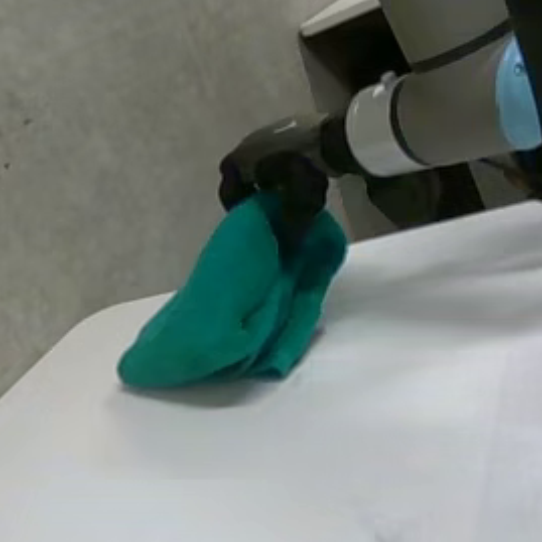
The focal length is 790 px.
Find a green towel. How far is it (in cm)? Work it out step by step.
Location: (242, 319)
Edge pixels: (192, 273), (304, 355)
Span in pixels = √((304 − 192)² + (355 − 273)²) = 139 px
Physical span ≈ 10.6 cm
Distance = focal length × physical span ÷ span in pixels = 790 × 10.6 ÷ 139 = 60.2 cm
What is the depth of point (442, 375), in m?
0.504
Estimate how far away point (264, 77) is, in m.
1.565
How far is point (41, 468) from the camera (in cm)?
63.7
